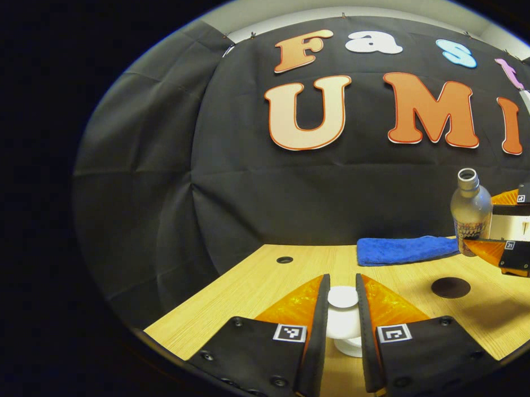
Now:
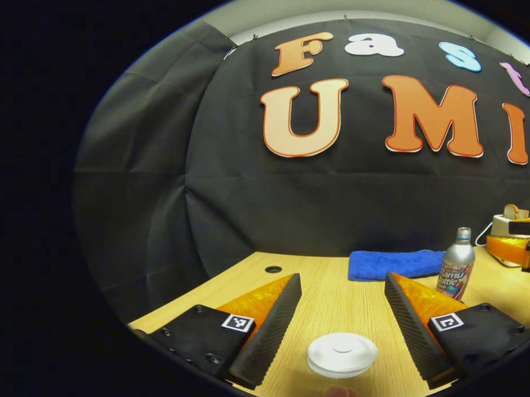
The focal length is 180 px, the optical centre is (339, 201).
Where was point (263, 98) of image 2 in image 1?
[267, 94]
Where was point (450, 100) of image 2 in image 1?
[447, 95]
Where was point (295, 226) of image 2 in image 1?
[303, 217]
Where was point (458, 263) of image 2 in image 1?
moved
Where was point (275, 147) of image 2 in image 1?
[282, 141]
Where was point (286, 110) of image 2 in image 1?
[291, 105]
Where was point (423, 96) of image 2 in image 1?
[421, 92]
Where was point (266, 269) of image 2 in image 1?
[278, 260]
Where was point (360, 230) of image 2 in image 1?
[366, 218]
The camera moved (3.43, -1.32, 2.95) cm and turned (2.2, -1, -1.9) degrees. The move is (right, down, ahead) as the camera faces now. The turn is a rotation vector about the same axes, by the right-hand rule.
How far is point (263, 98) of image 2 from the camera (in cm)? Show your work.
Match in image 1: (267, 94)
Lens distortion: too large to triangulate
Depth by eye: about 53.4 cm
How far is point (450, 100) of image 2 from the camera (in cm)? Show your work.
Match in image 1: (447, 95)
Lens distortion: too large to triangulate
Depth by eye: about 44.4 cm
